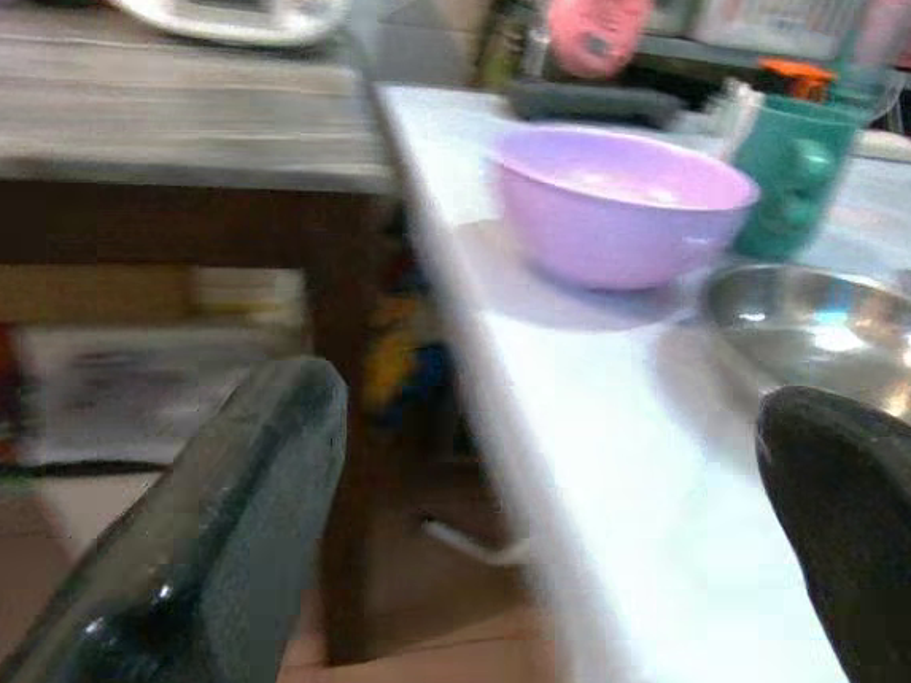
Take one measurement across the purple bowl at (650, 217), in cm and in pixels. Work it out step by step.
Actual span ≈ 12.3 cm
Edges: (499, 189), (734, 234)
Apparent span = √((734 - 499)² + (234 - 189)²) = 239 px
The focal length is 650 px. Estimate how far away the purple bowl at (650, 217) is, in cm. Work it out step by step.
Distance = focal length × actual span / apparent span = 650 × 12.3 / 239 = 33.5 cm
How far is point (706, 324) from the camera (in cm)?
29.2
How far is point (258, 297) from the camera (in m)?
1.055
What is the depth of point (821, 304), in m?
0.346
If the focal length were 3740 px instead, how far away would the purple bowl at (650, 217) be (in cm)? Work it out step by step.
Distance = focal length × actual span / apparent span = 3740 × 12.3 / 239 = 192.5 cm
